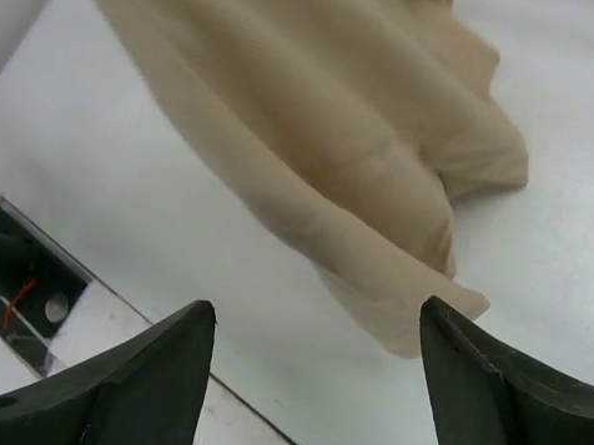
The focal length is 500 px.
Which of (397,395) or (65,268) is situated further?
(65,268)

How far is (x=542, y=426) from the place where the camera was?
0.192 ft

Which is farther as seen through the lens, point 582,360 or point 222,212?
point 222,212

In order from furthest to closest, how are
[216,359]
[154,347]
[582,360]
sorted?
[216,359]
[582,360]
[154,347]

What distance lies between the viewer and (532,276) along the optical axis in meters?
0.359

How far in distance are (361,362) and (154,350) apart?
0.315 meters

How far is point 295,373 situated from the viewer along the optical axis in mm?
414

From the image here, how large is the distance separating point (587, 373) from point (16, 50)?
793 mm

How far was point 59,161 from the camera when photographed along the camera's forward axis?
0.617m

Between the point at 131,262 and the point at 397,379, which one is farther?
the point at 131,262

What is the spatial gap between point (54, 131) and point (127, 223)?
19.3 cm

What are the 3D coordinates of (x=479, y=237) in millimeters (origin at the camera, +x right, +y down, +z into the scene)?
(146, 12, 383)

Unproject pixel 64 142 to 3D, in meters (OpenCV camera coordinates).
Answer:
(-0.283, -0.097, 0.624)

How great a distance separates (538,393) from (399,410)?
12.75 inches

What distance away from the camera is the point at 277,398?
41.4 centimetres

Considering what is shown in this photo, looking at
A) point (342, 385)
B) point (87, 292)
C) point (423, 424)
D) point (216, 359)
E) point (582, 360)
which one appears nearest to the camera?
point (582, 360)

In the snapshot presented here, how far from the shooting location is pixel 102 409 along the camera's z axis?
7.9cm

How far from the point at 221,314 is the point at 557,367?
0.285 metres

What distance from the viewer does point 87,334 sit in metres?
0.518

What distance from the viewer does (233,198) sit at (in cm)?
49.3

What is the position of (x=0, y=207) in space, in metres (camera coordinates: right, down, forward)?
(-0.368, -0.018, 0.638)

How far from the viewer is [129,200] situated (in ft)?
1.806

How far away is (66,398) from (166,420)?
0.115 feet
